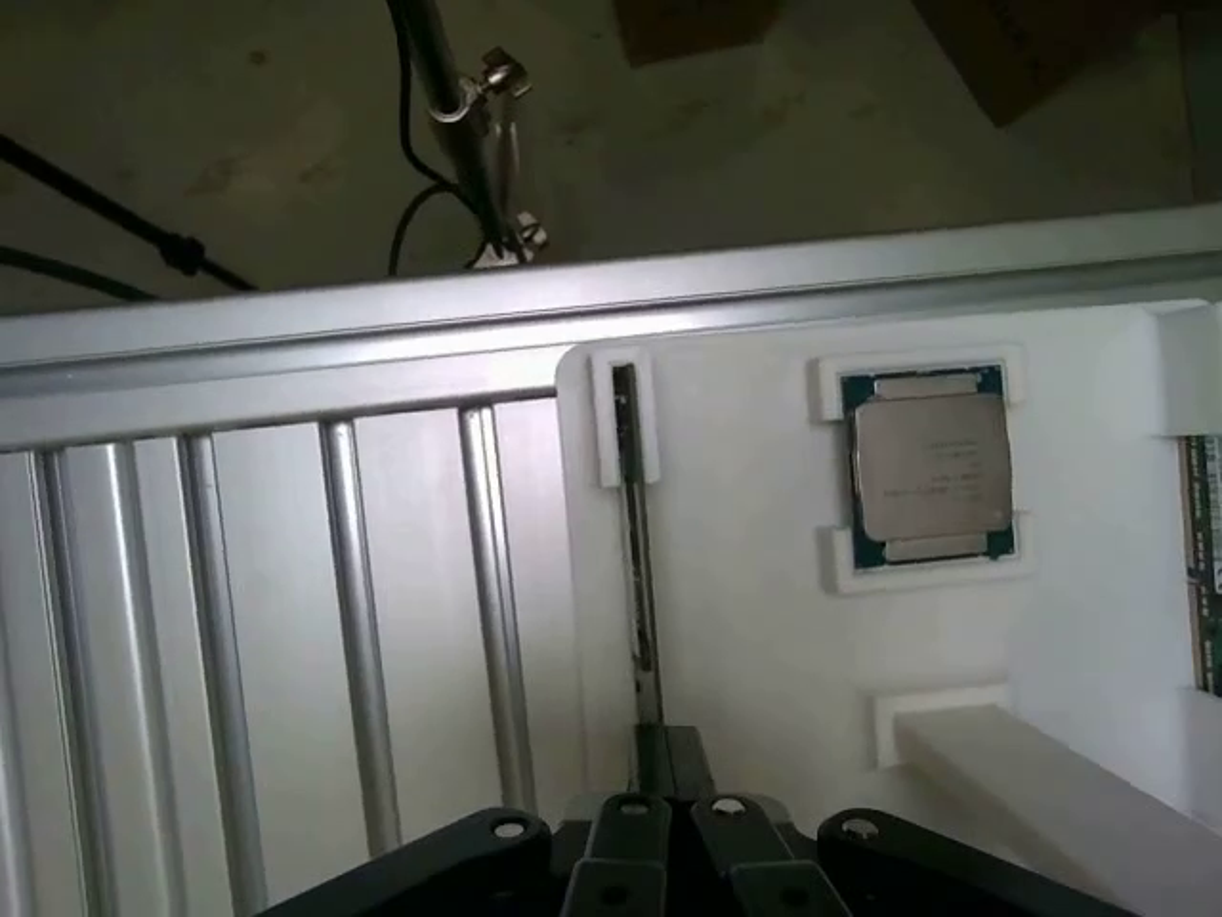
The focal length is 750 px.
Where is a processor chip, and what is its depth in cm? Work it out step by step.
Location: (930, 476)
Endpoints: (922, 373), (936, 561)
Apparent size = √((936 − 922)² + (561 − 373)²) = 189 px
Real size ≈ 5.1 cm
Distance = focal length × real size / apparent size = 750 × 5.1 / 189 = 20.2 cm
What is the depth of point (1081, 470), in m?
0.216
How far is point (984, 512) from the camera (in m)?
0.202
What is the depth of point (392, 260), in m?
1.038
